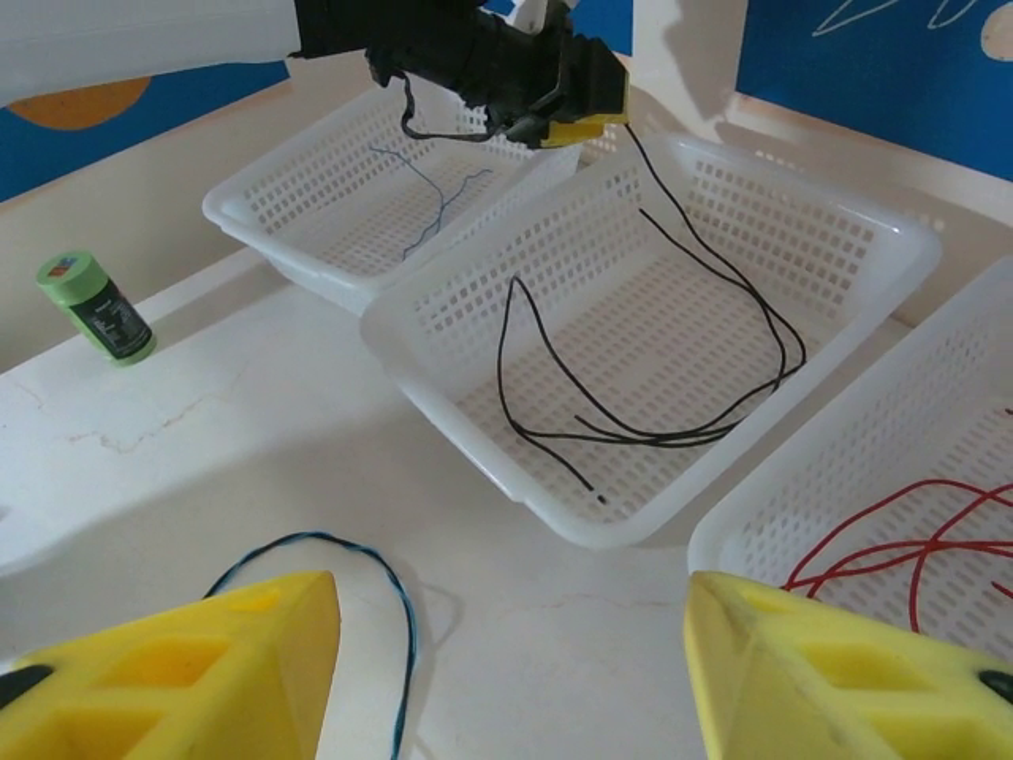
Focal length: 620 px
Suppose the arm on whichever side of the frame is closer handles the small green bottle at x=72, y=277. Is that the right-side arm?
No
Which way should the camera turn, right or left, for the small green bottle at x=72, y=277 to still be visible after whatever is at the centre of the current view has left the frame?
Left
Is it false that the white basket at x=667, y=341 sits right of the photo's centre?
No
